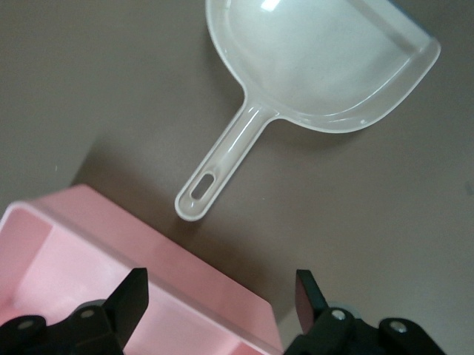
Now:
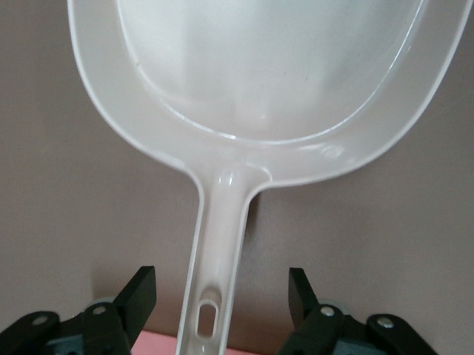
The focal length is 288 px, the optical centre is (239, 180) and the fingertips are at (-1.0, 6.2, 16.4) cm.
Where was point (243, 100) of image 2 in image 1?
[280, 69]
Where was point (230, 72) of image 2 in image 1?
[281, 49]
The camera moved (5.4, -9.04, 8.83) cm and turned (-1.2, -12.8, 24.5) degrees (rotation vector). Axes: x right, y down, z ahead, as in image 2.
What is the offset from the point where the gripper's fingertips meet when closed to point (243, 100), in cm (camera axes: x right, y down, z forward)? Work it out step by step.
In image 1: (280, 69)
Lens distortion: small
Corrected for the turn = (280, 69) rotated by (1.2, 12.8, -24.5) degrees = (292, 36)
Parallax in y = 36 - 100 = -64 px
Pixels from centre = 36 - 180 = -144 px
Depth = (focal length * move down - pixels from centre * move ahead) / parallax = (288 * (-9.04) - (-144) * 8.83) / (-64) = (-2603.52 - (-1271.52)) / (-64) = -1332 / (-64) = 20.8 cm
Right of the camera = (x - centre x) * depth / focal length = (243 - 239) * 20.8 / 288 = 0.3 cm
Down from the camera = (y - centre y) * depth / focal length = (100 - 180) * 20.8 / 288 = -5.8 cm
From the fingertips = (right, down, depth) - fingertips = (0.3, -5.8, 20.8) - (-1.0, 6.2, 16.4) = (1.3, -12.0, 4.4) cm
Is that point where the fingertips would close? no
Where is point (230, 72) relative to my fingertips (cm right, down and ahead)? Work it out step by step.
In image 1: (281, 49)
Lens distortion: small
Corrected for the turn = (281, 49) rotated by (1.2, 12.8, -24.5) degrees = (285, 17)
Parallax in x = 285 - 230 = 55 px
Pixels from centre = 285 - 239 = 46 px
Depth = (focal length * move right - pixels from centre * move ahead) / parallax = (288 * 5.4 - 46 * 8.83) / 55 = (1555.2 - 406.18) / 55 = 1149.02 / 55 = 20.9 cm
Right of the camera = (x - centre x) * depth / focal length = (230 - 239) * 20.9 / 288 = -0.7 cm
Down from the camera = (y - centre y) * depth / focal length = (72 - 180) * 20.9 / 288 = -7.8 cm
From the fingertips = (right, down, depth) - fingertips = (-0.7, -7.8, 20.9) - (-1.0, 6.2, 16.4) = (0.3, -14.0, 4.5) cm
Is that point where the fingertips would close? no
